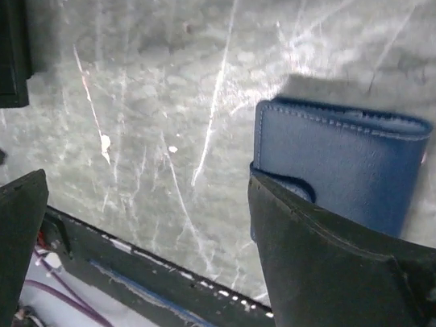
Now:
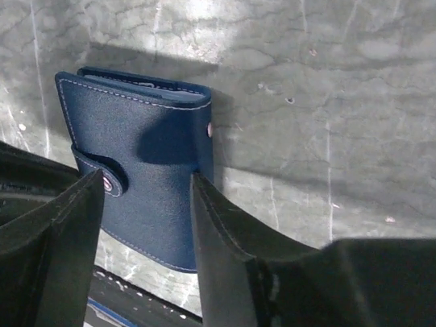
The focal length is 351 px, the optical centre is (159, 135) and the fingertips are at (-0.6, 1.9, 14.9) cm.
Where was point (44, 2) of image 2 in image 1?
[245, 39]
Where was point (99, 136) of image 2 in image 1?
[292, 159]
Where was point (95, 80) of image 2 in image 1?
[303, 109]
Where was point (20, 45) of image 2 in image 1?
[200, 75]
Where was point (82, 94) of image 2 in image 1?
[285, 121]
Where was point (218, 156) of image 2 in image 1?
[422, 181]
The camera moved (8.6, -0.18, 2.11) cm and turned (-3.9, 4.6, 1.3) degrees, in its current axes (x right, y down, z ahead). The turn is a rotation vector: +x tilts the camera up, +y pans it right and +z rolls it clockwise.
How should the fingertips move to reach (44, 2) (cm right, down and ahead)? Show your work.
Match in image 1: (245, 39)
Lens distortion: small
Corrected for the turn = (245, 39) rotated by (3.9, -4.6, -1.3) degrees = (215, 13)
Disparity in x = 215 - 44 = 171 px
Pixels from centre = 215 - 159 = 56 px
Depth = (focal length × move right - pixels from centre × move ahead) / disparity = (351 × 8.6 - 56 × 2.11) / 171 = (3018.6 - 118.16) / 171 = 2900.44 / 171 = 17.0 cm
Right of the camera = (x - centre x) × depth / focal length = (44 - 159) × 17.0 / 351 = -5.6 cm
Down from the camera = (y - centre y) × depth / focal length = (2 - 135) × 17.0 / 351 = -6.4 cm
Offset = (right, down, depth) - fingertips = (-5.6, -6.4, 17.0) - (-0.6, 1.9, 14.9) = (-5.0, -8.3, 2.1) cm
Between the fingers? no
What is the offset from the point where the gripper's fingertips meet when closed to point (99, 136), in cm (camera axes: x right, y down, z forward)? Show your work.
Match in image 1: (292, 159)
Lens distortion: small
Corrected for the turn = (292, 159) rotated by (3.9, -4.6, -1.3) degrees = (261, 132)
Disparity in x = 261 - 99 = 162 px
Pixels from centre = 261 - 159 = 102 px
Depth = (focal length × move right - pixels from centre × move ahead) / disparity = (351 × 8.6 - 102 × 2.11) / 162 = (3018.6 - 215.22) / 162 = 2803.38 / 162 = 17.3 cm
Right of the camera = (x - centre x) × depth / focal length = (99 - 159) × 17.3 / 351 = -3.0 cm
Down from the camera = (y - centre y) × depth / focal length = (136 - 135) × 17.3 / 351 = 0.0 cm
Offset = (right, down, depth) - fingertips = (-3.0, 0.0, 17.3) - (-0.6, 1.9, 14.9) = (-2.4, -1.9, 2.4) cm
Between the fingers? no
